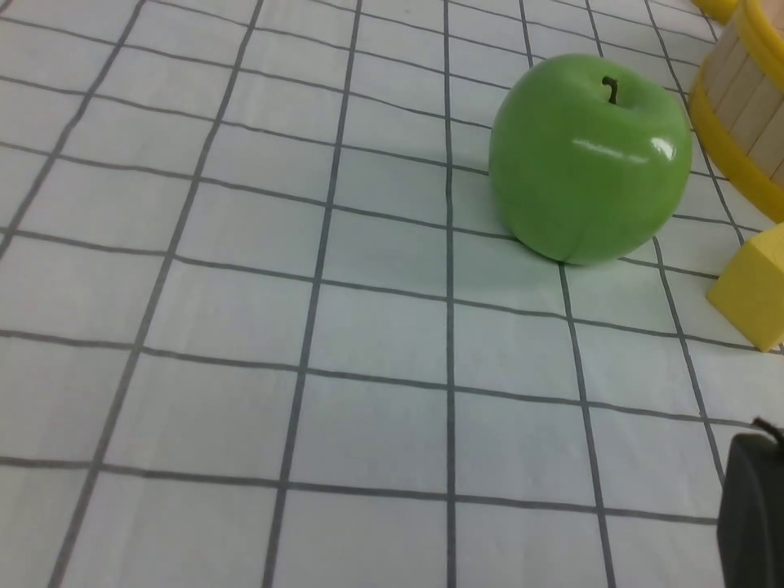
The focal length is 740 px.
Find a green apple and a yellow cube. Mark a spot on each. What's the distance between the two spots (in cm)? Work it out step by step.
Green apple: at (590, 131), depth ~ 26.3 cm
Yellow cube: at (783, 278), depth ~ 28.6 cm
Gap in the image plane ~ 9.3 cm
Depth gap = 28.6 - 26.3 = 2.3 cm
Total distance = sqrt(gap in the image plane**2 + depth gap**2) = sqrt(9.3**2 + 2.3**2) = 9.6 cm
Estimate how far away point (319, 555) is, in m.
0.196
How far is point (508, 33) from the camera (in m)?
0.430
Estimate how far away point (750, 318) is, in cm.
30.3
